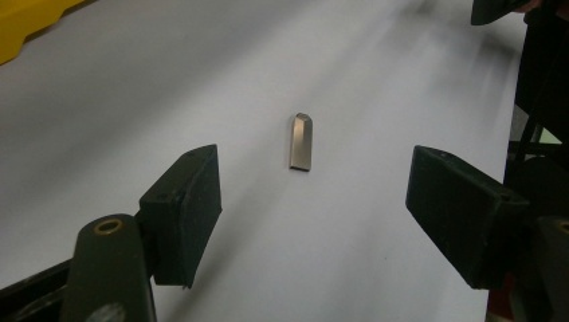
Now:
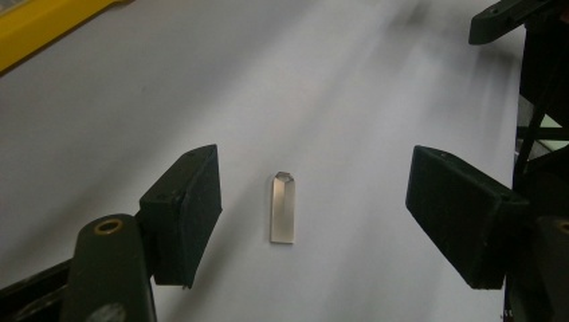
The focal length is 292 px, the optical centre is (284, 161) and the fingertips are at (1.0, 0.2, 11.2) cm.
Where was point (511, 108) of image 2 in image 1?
[509, 97]
